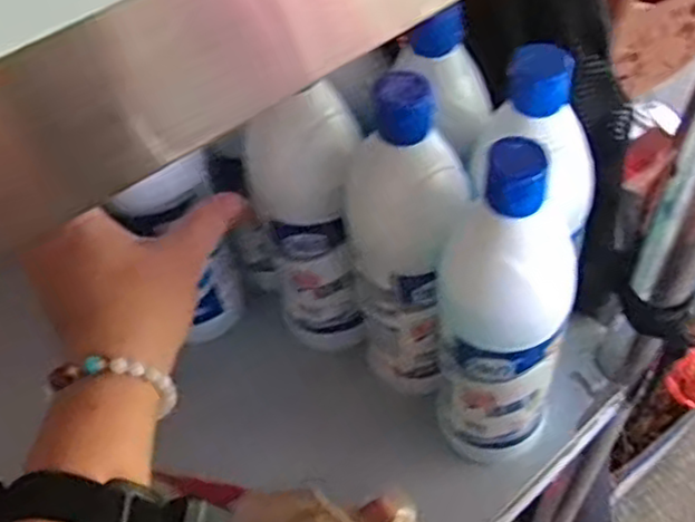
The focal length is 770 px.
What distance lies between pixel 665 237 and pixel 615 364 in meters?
0.136

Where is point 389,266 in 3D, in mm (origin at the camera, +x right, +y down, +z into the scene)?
(24, 3, 416)

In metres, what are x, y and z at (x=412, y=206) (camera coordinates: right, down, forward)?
(0.033, -0.027, 0.388)

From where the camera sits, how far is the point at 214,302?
0.527 meters

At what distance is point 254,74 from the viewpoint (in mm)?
131

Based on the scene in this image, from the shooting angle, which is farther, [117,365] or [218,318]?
[218,318]

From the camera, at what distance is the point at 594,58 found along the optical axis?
0.433m

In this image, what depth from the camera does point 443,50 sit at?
1.371 feet

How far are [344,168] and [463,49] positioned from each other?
93mm

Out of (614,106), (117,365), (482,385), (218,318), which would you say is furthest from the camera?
(218,318)

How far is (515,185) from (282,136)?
0.146 m

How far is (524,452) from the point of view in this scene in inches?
19.00

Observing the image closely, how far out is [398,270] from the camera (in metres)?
0.414

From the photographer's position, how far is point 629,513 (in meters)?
1.544

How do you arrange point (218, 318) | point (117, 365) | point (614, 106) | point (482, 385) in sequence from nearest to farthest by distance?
point (117, 365) < point (482, 385) < point (614, 106) < point (218, 318)

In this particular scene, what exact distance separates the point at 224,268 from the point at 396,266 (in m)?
0.160

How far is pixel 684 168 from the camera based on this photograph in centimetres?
37.2

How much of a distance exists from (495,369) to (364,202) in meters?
0.110

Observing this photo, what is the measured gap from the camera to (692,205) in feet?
1.258

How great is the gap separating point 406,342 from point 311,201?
0.347ft

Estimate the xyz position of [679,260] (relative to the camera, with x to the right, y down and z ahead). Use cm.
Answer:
(18.6, 0.0, 41.5)

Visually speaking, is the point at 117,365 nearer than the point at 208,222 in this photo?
Yes
